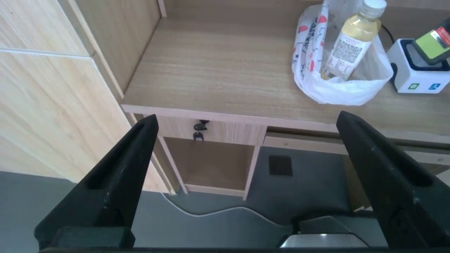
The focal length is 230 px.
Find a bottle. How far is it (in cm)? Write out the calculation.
Position in the image: (361, 27)
Edges: (340, 32), (368, 47)
Size in pixels = √((368 − 340)² + (47 − 32)²) = 32 px
Real size ≈ 5.8 cm
Distance from the camera = focal length × real size ÷ size in pixels = 230 × 5.8 ÷ 32 = 41.7 cm
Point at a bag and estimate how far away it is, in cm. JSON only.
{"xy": [335, 91], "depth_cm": 43.4}
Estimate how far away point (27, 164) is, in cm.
94.2
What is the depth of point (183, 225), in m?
1.04
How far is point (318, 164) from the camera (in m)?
1.20
